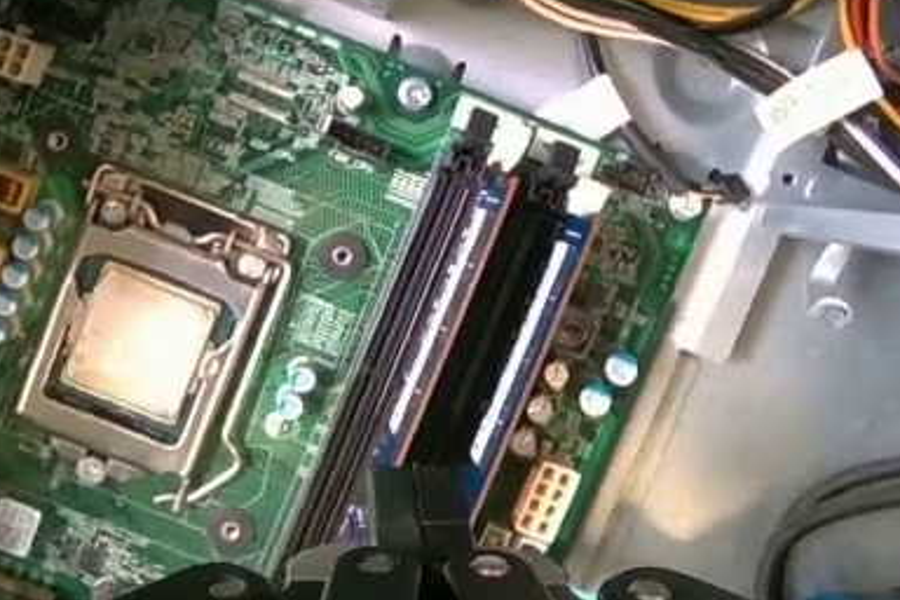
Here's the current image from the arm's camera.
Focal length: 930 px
<question>Does the processor socket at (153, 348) measure under 10 cm across?</question>
<answer>yes</answer>
<question>Toward which side of the image, left or right, must the green motherboard at (59, 249) move to be horizontally centred?</question>
<answer>right</answer>
<question>Assuming the green motherboard at (59, 249) stays put, should the processor socket be carried down or up in the picture to reach it?</question>
<answer>up</answer>
